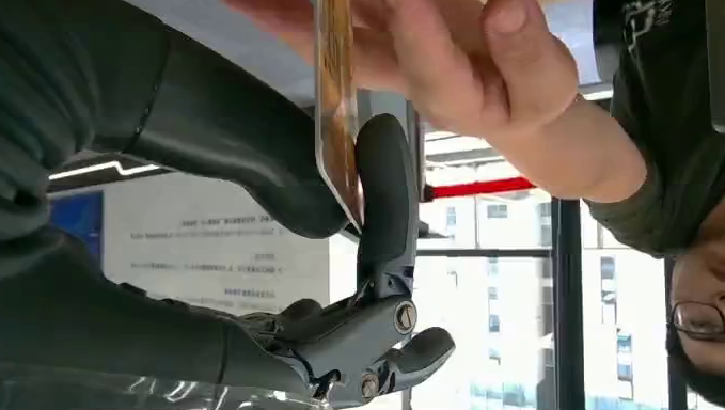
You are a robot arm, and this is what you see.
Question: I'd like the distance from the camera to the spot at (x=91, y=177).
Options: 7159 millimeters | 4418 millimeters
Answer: 4418 millimeters

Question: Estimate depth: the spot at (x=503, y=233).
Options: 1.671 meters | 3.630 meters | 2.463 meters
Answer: 3.630 meters

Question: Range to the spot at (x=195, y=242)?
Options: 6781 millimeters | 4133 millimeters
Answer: 4133 millimeters

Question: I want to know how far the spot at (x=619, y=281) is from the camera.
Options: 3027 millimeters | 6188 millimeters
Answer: 3027 millimeters

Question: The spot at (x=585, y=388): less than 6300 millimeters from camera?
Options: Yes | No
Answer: Yes

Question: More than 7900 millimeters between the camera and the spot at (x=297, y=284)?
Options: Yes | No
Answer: No

